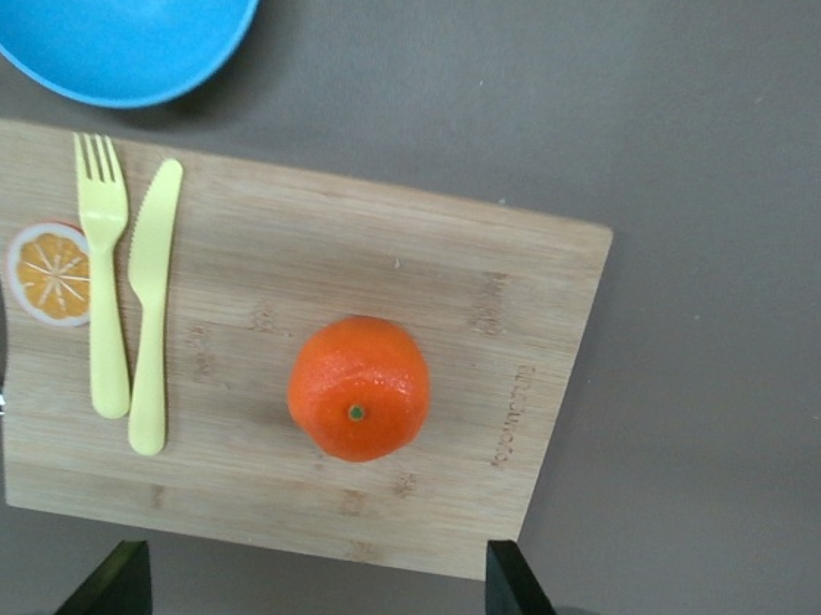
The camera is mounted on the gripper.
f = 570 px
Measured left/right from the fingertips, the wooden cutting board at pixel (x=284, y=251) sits 3 cm to the left.
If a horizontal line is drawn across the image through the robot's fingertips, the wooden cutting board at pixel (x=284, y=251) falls above it.
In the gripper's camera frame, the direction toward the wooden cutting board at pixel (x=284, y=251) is up.
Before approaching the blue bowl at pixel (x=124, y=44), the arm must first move 10 cm to the left and 20 cm up.
